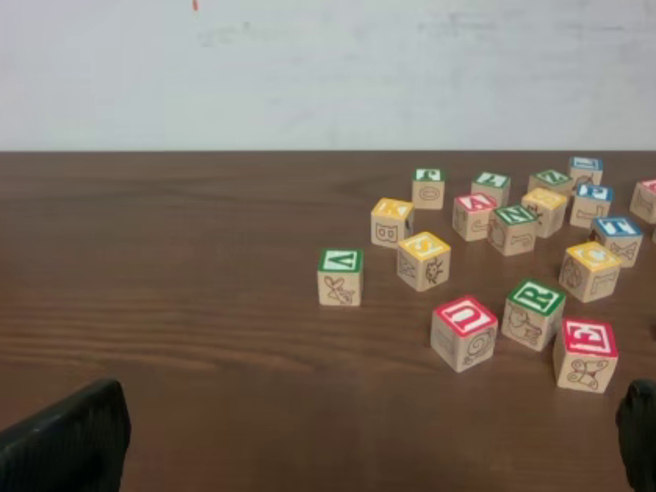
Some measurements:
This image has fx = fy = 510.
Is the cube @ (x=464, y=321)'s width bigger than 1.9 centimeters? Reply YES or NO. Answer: YES.
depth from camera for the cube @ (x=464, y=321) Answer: Roughly 31.2 centimeters.
